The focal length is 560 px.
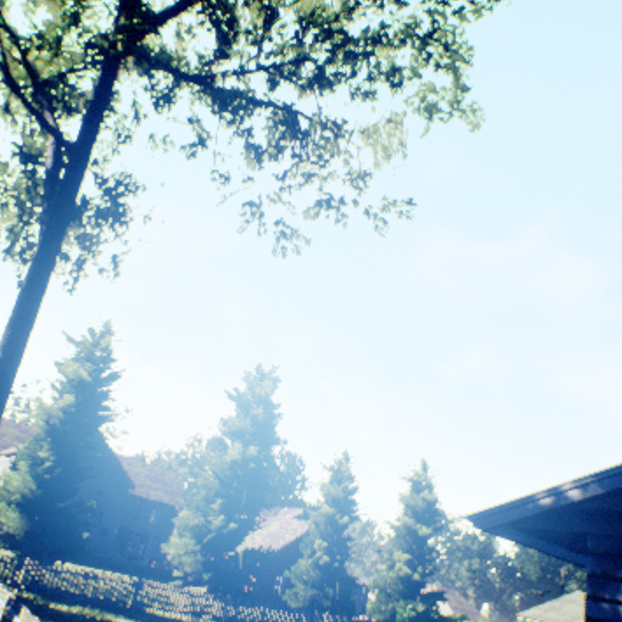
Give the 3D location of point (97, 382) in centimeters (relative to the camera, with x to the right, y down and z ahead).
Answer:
(-1036, 361, 2640)

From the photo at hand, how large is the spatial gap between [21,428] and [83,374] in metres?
39.0

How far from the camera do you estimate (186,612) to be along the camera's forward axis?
24.2 m

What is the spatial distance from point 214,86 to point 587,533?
40.0 ft

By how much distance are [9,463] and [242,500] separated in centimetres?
2717

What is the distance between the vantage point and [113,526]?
47.0m

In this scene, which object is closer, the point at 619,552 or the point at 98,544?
the point at 619,552

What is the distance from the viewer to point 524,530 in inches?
284

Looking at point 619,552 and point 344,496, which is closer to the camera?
point 619,552

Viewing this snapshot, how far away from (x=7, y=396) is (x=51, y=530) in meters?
14.8

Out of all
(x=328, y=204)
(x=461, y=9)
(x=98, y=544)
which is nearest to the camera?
(x=461, y=9)

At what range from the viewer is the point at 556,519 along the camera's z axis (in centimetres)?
687

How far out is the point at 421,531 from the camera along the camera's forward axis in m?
36.5

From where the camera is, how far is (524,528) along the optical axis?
7116mm

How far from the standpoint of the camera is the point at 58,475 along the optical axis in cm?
2327

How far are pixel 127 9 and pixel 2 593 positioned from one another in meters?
12.8

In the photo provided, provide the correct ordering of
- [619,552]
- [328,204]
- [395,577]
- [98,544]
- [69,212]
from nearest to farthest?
[619,552] < [69,212] < [328,204] < [395,577] < [98,544]

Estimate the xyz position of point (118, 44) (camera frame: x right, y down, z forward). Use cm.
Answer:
(-413, -553, 1249)

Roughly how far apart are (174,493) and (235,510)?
124ft

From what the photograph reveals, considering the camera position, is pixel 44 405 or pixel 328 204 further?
pixel 44 405

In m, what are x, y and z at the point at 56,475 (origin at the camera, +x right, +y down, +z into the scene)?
(-11.07, 7.25, 23.24)

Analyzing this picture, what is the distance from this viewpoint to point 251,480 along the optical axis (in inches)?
1171

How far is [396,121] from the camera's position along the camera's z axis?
737 inches
